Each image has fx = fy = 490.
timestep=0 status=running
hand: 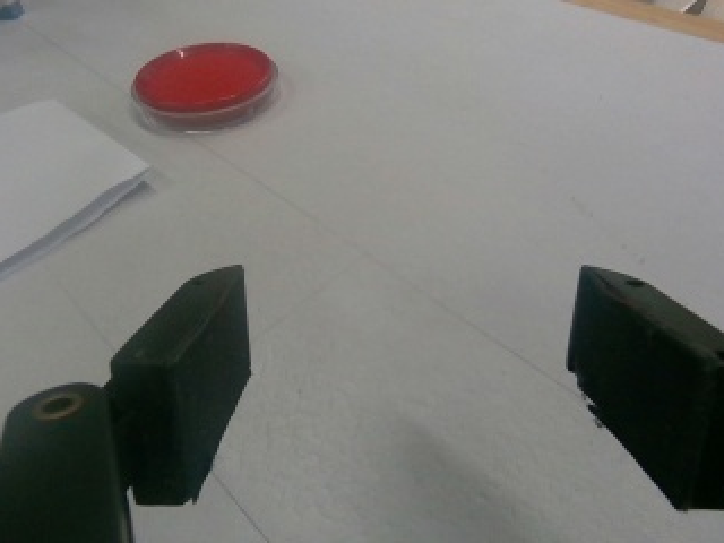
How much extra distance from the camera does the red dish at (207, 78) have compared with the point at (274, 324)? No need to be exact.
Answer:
10 cm.
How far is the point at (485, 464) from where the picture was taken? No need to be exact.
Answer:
14 cm.
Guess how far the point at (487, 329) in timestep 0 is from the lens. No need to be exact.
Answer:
17 cm.
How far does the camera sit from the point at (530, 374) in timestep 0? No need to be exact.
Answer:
16 cm.
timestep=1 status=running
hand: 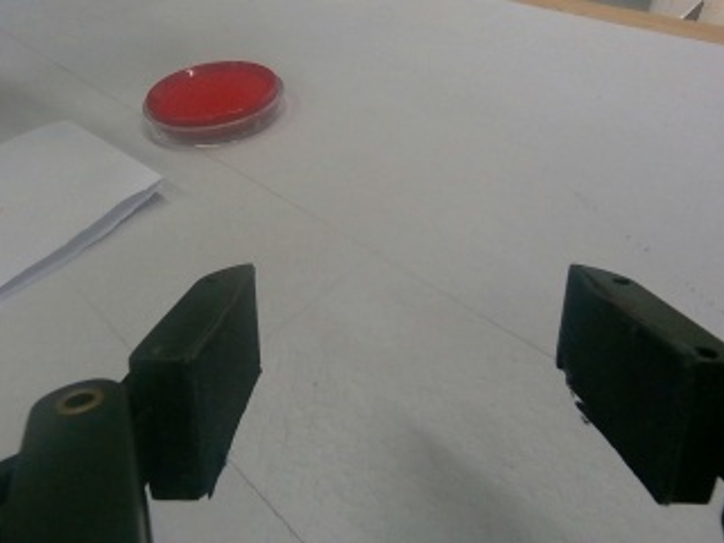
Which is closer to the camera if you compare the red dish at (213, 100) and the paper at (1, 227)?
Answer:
The paper.
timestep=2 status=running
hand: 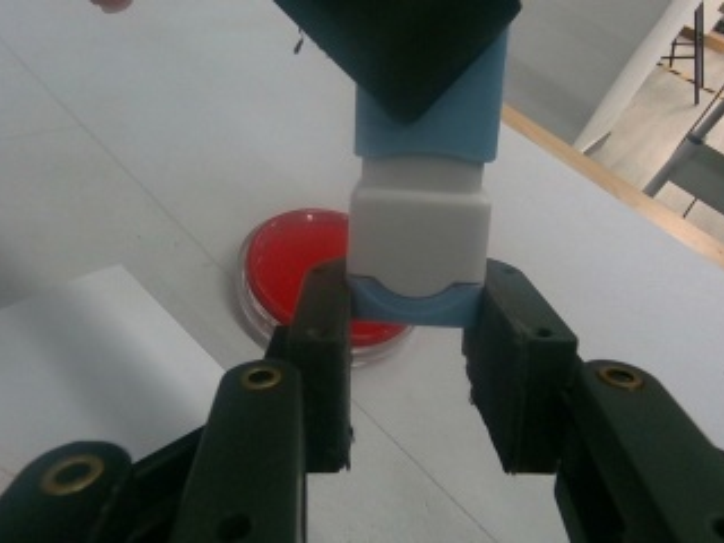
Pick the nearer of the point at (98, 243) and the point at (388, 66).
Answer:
The point at (388, 66).
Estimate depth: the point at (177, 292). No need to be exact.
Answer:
19 cm.
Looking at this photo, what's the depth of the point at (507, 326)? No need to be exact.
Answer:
8 cm.
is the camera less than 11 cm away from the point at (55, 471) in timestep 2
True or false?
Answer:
True.
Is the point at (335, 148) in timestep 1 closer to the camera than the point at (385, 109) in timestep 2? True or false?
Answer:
False.
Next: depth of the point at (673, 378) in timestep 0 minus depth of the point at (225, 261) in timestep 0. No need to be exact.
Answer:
-12 cm.
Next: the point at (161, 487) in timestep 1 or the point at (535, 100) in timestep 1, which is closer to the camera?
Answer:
The point at (161, 487) in timestep 1.
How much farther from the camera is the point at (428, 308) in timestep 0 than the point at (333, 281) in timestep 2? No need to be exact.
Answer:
8 cm.
